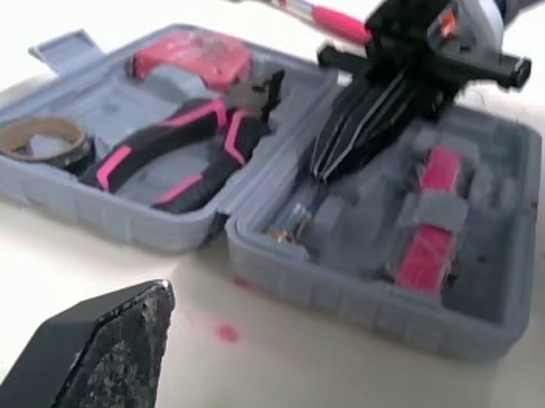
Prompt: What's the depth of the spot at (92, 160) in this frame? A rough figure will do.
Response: about 276 millimetres

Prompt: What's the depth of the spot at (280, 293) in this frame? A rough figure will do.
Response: about 226 millimetres

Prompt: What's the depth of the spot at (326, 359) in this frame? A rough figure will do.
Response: about 209 millimetres

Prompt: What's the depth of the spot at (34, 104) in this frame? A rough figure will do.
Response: about 298 millimetres

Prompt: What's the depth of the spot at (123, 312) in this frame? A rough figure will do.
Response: about 81 millimetres

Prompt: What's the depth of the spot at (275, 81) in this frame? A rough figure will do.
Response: about 350 millimetres

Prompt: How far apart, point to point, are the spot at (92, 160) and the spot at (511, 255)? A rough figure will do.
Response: about 186 millimetres

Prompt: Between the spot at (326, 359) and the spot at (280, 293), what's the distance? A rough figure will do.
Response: about 31 millimetres

